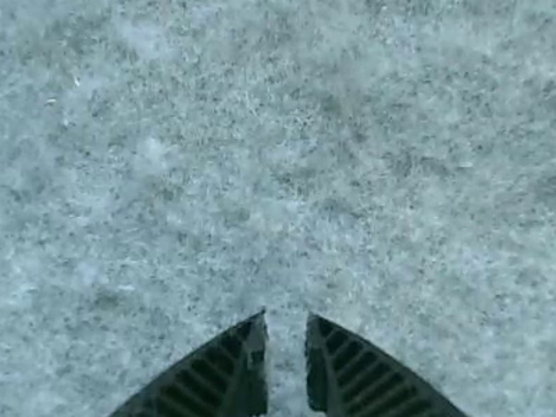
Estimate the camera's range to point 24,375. 13.9 cm.
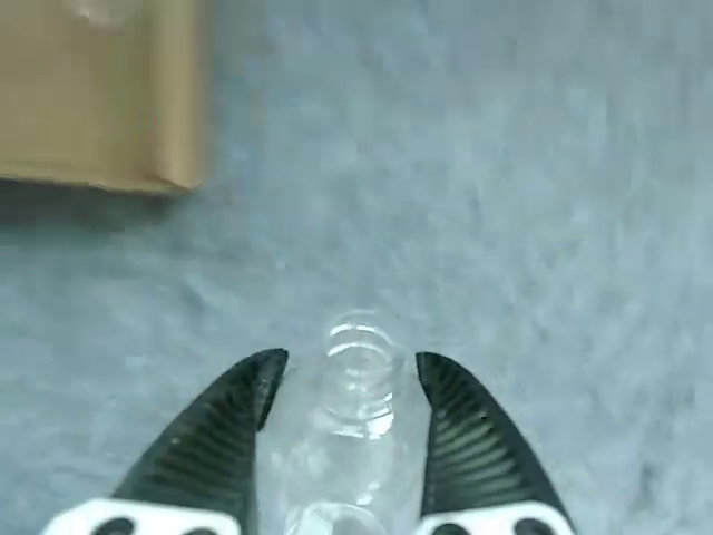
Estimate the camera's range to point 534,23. 21.2 cm.
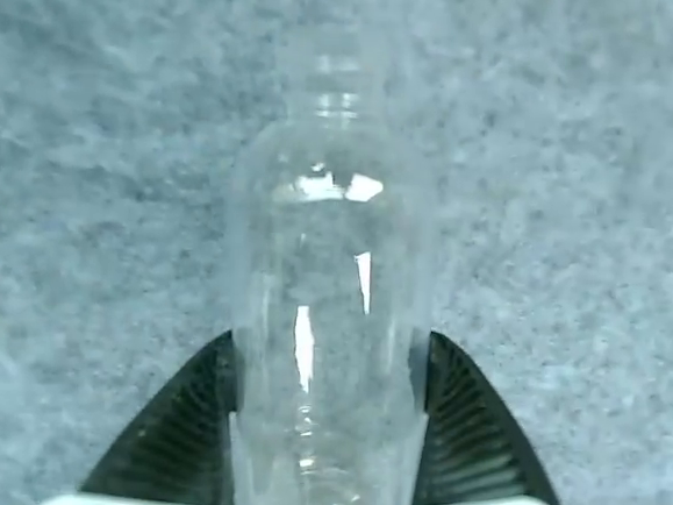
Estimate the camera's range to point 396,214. 11.5 cm.
